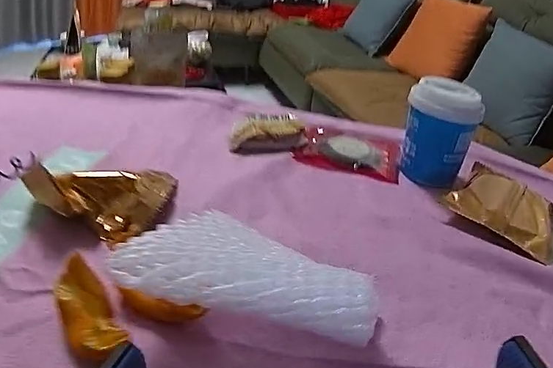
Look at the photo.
Is the upright blue cup narrow enough to be grasped by fingers that can open only to 110 mm? Yes or no?

Yes.

I need the red packet at column 352, row 155 at the crumpled gold wrapper. Do I move it left or right in the picture?

Left.

To get to the upright blue cup, must the crumpled gold wrapper move right or left in the picture?

Right.

Horizontal position check: is the crumpled gold wrapper right or left of the snack packet at column 268, row 133 in the image?

Left.

